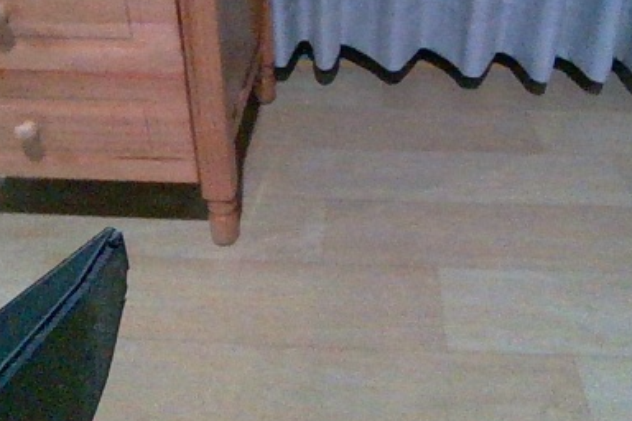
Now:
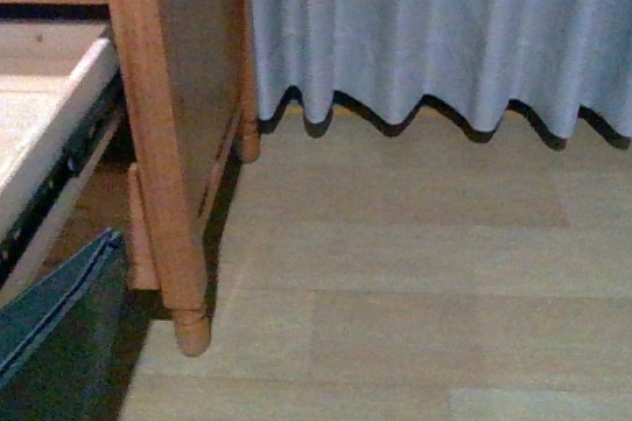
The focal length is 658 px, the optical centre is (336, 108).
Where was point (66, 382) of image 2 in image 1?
on the gripper
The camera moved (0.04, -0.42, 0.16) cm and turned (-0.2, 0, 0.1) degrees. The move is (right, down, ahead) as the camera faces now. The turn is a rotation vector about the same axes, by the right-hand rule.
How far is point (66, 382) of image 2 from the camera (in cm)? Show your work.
Match in image 1: it moves with the camera, so can't triangulate
Depth by eye ~ 8.3 cm
